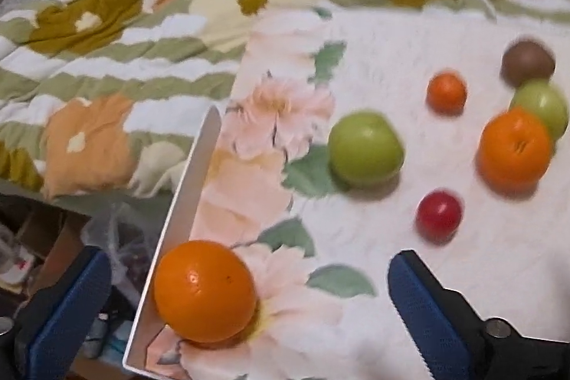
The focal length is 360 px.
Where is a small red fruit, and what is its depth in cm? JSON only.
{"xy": [437, 216], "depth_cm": 20.2}
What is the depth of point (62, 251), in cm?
74.6
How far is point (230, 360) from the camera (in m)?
0.177
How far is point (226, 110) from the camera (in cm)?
31.1
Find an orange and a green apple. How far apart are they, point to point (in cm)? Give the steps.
Orange: pixel (205, 292), depth: about 17.0 cm
Green apple: pixel (366, 148), depth: about 21.9 cm
Offset across the image: about 11.8 cm
Depth offset = 21.9 - 17.0 = 4.9 cm
Distance = sqrt(offset across the image^2 + depth offset^2) = sqrt(11.8^2 + 4.9^2) = 12.8 cm
